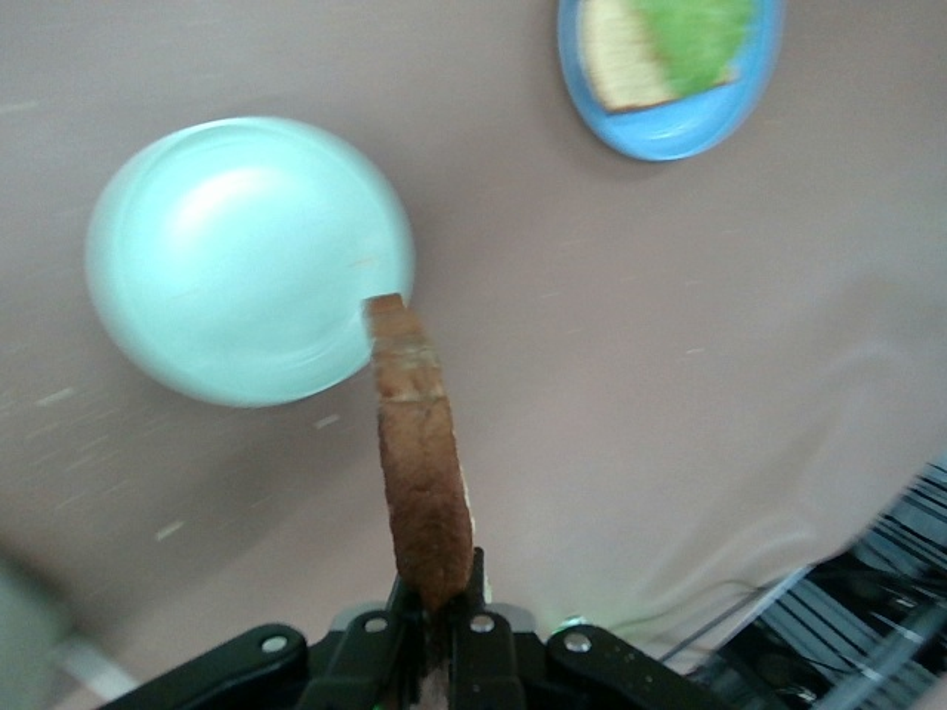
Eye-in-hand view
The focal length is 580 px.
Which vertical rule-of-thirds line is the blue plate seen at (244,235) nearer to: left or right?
Left.

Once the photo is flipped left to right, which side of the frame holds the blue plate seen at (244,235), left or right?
Right.

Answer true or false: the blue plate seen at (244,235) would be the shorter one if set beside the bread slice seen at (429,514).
False.

